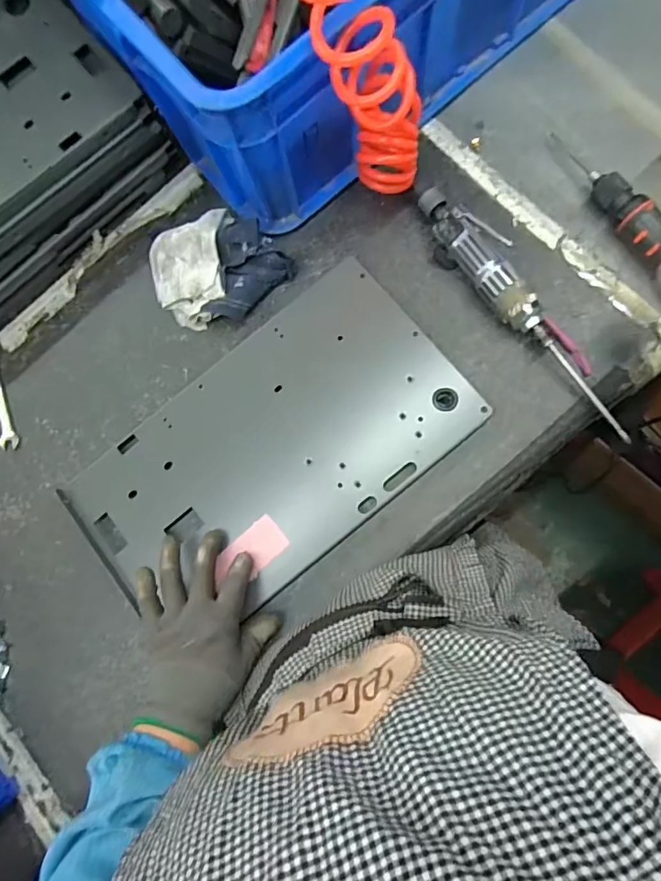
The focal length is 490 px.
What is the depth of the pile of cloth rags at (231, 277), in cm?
55.1
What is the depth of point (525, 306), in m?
0.494
